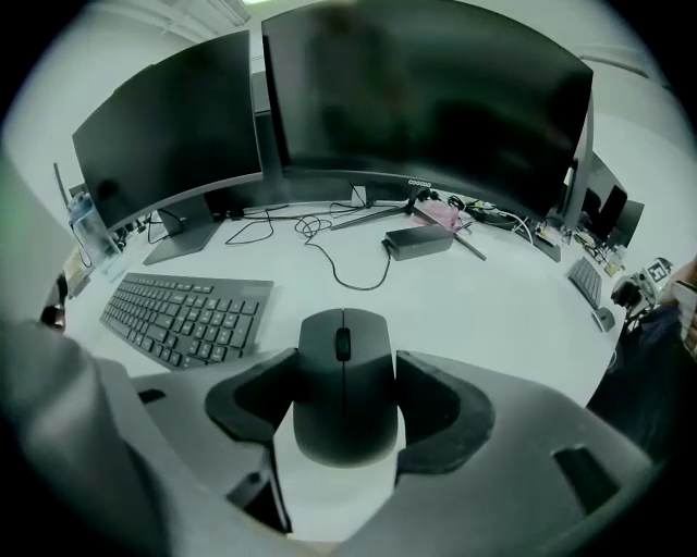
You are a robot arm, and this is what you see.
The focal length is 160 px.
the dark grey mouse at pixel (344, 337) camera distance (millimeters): 90
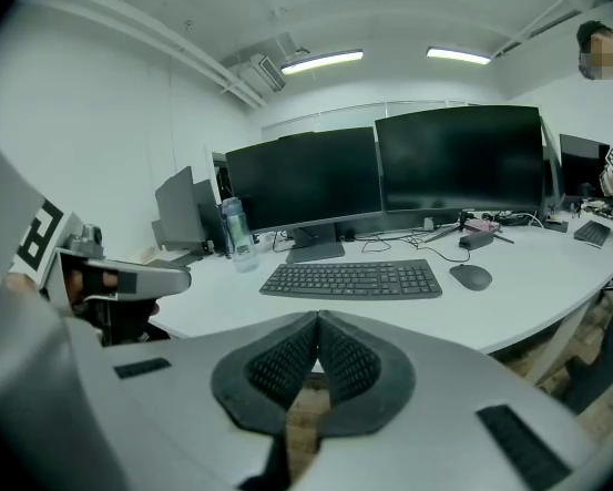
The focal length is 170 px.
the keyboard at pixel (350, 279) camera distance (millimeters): 384
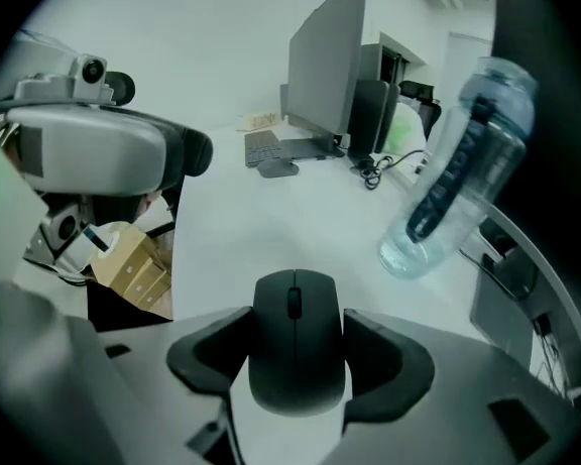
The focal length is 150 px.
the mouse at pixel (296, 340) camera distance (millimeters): 90
